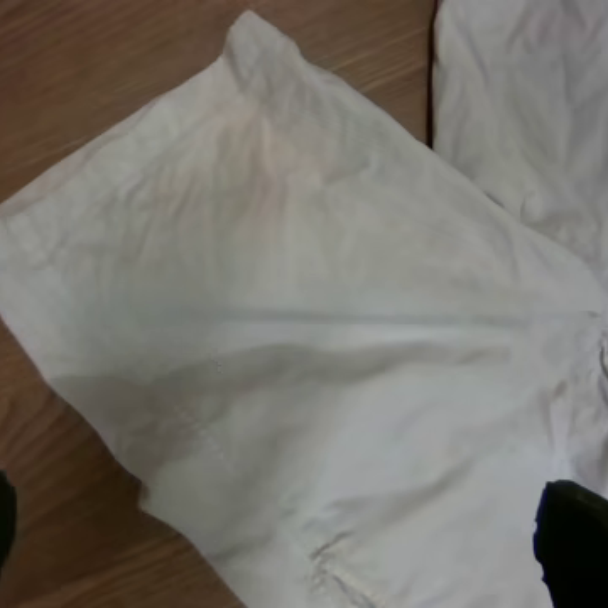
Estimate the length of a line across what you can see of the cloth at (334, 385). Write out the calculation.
Physical span ≈ 31.9 cm
Endpoints: (159, 518), (536, 233)
Span in pixels = √((536 − 159)² + (518 − 233)²) = 473 px
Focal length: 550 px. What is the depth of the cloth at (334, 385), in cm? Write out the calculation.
Depth = focal length × physical span ÷ span in pixels = 550 × 31.9 ÷ 473 = 37.1 cm
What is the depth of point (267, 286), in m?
0.36
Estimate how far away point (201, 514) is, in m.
0.36
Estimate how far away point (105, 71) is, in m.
0.36
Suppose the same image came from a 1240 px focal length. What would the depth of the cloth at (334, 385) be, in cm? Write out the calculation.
Depth = focal length × physical span ÷ span in pixels = 1240 × 31.9 ÷ 473 = 83.6 cm
